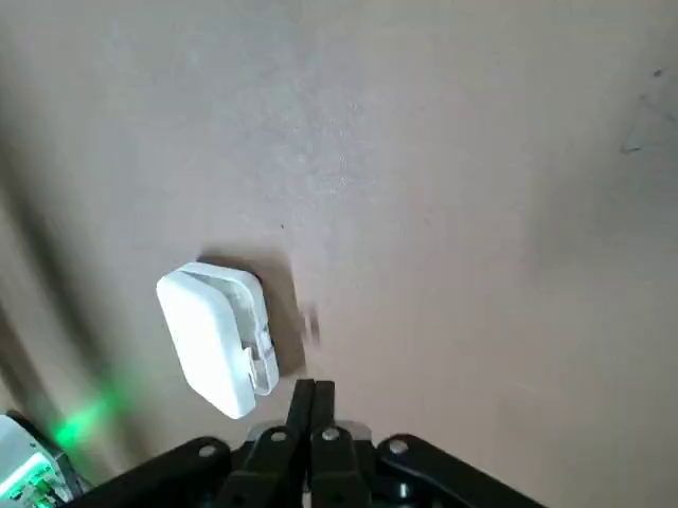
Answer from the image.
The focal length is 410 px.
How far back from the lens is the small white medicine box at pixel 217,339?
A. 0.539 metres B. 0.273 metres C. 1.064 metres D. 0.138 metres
B
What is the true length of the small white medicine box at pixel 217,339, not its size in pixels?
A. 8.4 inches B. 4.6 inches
B
